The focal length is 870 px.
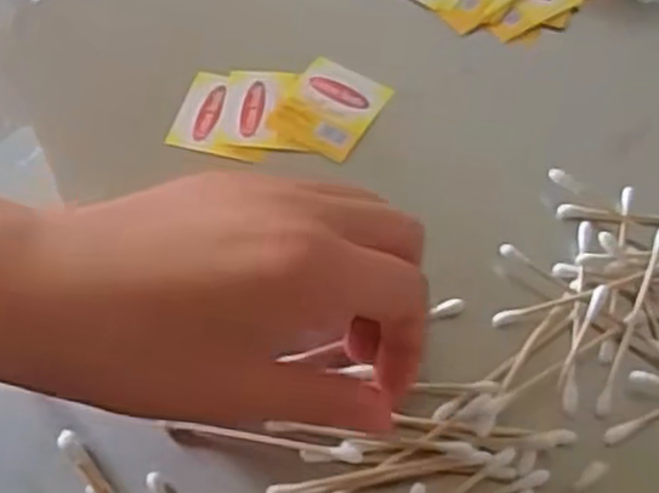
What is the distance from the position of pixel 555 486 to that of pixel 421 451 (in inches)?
1.80

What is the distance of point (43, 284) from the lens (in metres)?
0.235

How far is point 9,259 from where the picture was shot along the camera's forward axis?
0.236 metres

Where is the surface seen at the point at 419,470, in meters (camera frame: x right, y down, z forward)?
(0.030, 0.075, 0.292)

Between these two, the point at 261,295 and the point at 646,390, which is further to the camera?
the point at 646,390

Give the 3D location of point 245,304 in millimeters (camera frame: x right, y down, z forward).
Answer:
(-23, 16, 240)

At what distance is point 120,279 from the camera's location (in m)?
0.236

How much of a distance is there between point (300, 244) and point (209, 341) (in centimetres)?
3.7

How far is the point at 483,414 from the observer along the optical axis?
0.290m

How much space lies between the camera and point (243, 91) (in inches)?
14.89

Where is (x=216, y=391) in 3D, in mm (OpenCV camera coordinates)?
(-32, 41, 250)

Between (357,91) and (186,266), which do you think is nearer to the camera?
(186,266)

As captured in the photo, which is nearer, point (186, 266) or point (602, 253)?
point (186, 266)

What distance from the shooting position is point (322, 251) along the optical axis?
24.6 cm

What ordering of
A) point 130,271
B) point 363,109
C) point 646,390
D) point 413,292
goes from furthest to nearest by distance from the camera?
point 363,109, point 646,390, point 413,292, point 130,271

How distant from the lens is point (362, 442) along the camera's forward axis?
0.298 meters

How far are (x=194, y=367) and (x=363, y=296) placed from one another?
54 mm

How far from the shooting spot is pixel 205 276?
0.237m

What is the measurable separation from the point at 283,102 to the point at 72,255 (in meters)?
0.154

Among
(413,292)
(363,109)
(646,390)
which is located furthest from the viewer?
(363,109)

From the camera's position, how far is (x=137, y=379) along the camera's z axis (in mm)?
241

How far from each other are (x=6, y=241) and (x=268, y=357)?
7.8 centimetres

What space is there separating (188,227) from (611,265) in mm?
159
